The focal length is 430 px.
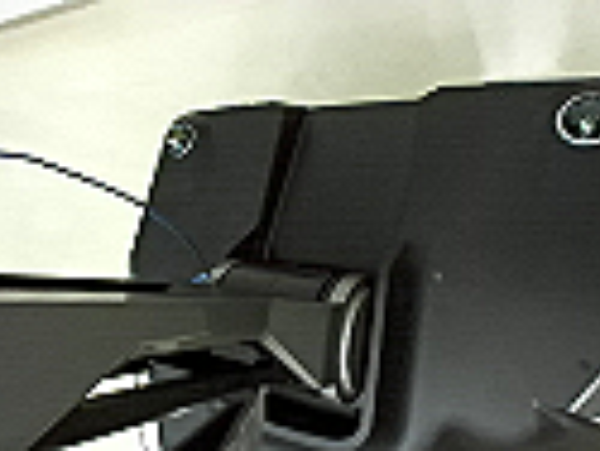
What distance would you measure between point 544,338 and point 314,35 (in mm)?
774

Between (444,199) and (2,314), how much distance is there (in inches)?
15.26

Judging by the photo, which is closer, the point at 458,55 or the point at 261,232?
the point at 261,232

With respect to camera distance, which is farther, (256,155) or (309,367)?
(256,155)

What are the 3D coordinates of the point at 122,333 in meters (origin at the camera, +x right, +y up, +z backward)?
(-0.086, -0.053, -0.219)

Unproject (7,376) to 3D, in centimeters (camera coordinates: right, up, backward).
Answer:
(-11.2, -5.8, -17.5)

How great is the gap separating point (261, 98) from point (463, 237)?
0.666 metres

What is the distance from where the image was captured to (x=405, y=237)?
1.490 ft

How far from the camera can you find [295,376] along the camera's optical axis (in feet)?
1.179

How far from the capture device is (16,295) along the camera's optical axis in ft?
0.604

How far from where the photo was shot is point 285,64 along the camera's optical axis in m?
0.956

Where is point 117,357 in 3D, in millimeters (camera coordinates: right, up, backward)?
(-88, -64, -217)

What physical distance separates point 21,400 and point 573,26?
33.55 inches

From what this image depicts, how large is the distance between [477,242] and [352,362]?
172mm

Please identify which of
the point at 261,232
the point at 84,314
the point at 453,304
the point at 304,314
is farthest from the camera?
the point at 261,232

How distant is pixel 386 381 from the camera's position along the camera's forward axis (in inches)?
16.67

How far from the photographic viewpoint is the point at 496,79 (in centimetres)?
73.2

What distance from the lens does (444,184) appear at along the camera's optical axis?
0.453m

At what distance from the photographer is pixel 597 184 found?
0.391 meters

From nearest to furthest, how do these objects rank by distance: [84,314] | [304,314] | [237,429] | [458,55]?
[237,429], [84,314], [304,314], [458,55]

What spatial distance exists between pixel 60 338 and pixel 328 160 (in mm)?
447

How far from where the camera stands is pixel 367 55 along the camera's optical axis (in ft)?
2.831

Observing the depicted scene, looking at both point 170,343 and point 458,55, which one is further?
point 458,55
